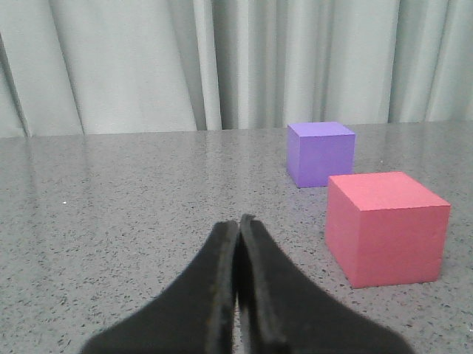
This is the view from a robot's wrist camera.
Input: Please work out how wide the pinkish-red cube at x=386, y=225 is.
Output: It measures about 8.5 cm.
